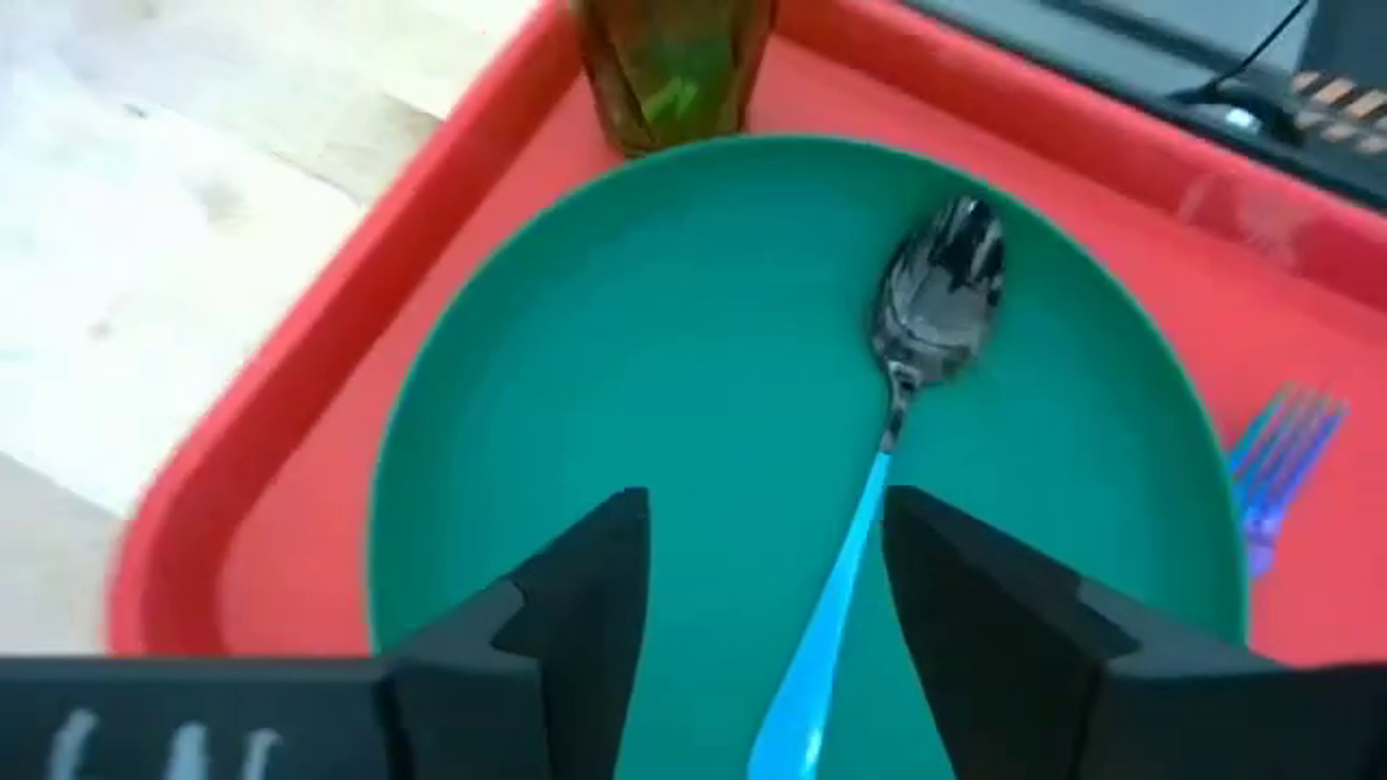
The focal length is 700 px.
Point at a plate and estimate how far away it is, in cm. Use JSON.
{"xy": [646, 354], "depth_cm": 25.2}
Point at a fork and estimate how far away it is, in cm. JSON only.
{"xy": [1279, 447], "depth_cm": 24.8}
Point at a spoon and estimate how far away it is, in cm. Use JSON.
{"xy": [941, 282], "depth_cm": 24.0}
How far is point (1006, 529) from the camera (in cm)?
23.1
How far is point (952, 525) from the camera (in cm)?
8.8
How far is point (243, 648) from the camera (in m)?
0.224
